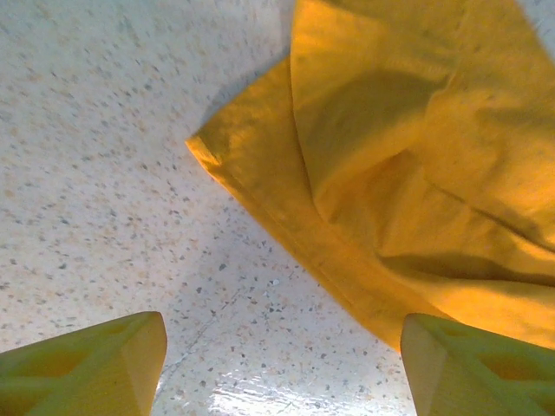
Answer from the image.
<question>How far is point 238,315 to point 284,399 (cm)? A rough figure will do. Leave out the unit.</question>
<answer>5</answer>
<question>Distance, point 322,155 to point 10,170 (cm)? A rough figure will do. Leave out the unit.</question>
<answer>18</answer>
<question>Distance of point 284,399 from the lens (cm)? A rough figure will do. Leave out the unit.</question>
<answer>19</answer>
<question>Please tell me the depth of point 285,41 as seen from the camera. Measure in cm. A rough figure will do. Leave out the unit.</question>
<answer>20</answer>
